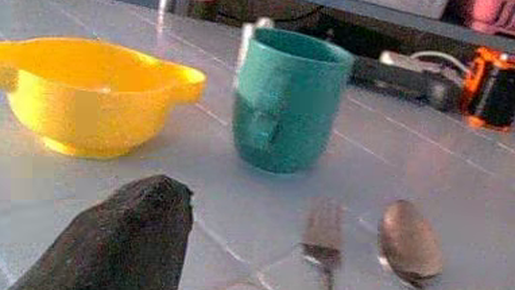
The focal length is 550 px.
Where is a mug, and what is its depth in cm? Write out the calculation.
Location: (293, 76)
Opposite edges: (237, 87), (333, 117)
Size in pixels = √((333 − 237)² + (117 − 87)²) = 101 px
Real size ≈ 7.0 cm
Depth = focal length × real size ÷ size in pixels = 550 × 7.0 ÷ 101 = 38.1 cm
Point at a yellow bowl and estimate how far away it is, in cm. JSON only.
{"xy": [95, 97], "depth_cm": 31.1}
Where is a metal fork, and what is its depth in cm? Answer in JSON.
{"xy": [322, 235], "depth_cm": 33.9}
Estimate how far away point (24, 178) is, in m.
0.315
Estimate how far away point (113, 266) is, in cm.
6.9
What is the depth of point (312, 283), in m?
0.293
